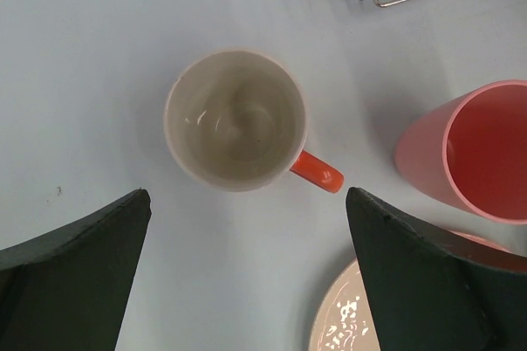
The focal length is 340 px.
### Would you need to subtract from the pink cup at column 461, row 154's x-coordinate to reach the centre's x?
Yes

### Would the pink cup mostly fit inside a crop of the image's right half?
Yes

